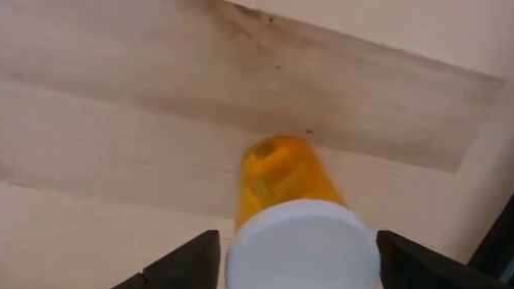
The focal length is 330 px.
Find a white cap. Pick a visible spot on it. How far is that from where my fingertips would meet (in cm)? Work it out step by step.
Where the fingertips would meet: at (302, 242), depth ≈ 10.9 cm
White cap: at (304, 254), depth ≈ 8.8 cm
Ahead = object depth − fingertip depth = 8.8 − 10.9 = -2.1 cm
Right of the fingertips ≈ -0.1 cm
Down from the fingertips ≈ 0.0 cm
Distance = √(ahead² + right² + down²) = √((-2.1)² + (-0.1)² + 0.0²) = 2.1 cm
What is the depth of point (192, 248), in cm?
9.0
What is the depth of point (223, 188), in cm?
15.3
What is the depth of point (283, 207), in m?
0.086
